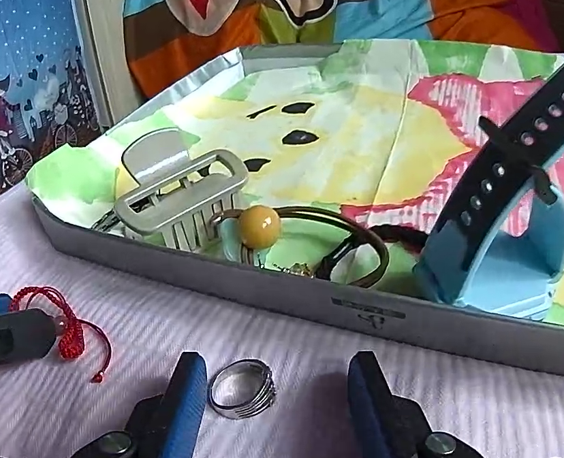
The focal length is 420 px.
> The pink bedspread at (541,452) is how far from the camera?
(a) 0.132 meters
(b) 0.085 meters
(b) 0.085 meters
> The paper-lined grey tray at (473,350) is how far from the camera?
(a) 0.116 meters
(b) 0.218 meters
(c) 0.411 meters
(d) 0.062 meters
(a) 0.116 meters
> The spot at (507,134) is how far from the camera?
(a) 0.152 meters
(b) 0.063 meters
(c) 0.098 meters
(c) 0.098 meters
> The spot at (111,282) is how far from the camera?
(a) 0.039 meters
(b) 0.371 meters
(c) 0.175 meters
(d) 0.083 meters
(c) 0.175 meters
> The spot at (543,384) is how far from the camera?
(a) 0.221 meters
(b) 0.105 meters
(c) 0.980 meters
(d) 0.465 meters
(b) 0.105 meters
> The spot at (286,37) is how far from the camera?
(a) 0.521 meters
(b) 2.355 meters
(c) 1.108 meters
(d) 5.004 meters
(c) 1.108 meters
